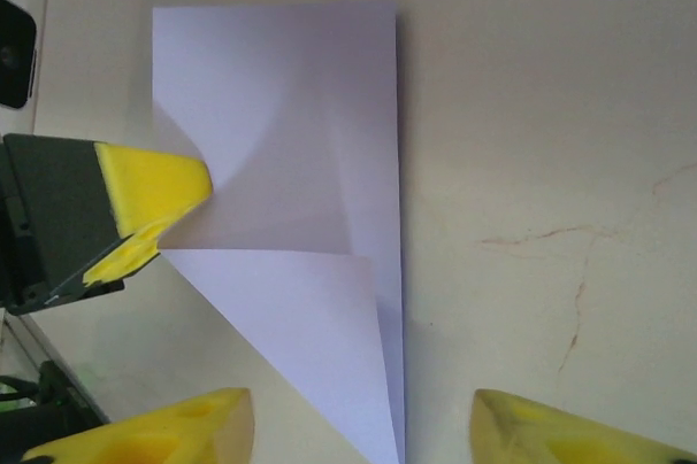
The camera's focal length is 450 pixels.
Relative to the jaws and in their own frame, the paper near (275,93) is 1.5 inches to the left, 1.8 inches up and 5.2 inches forward.
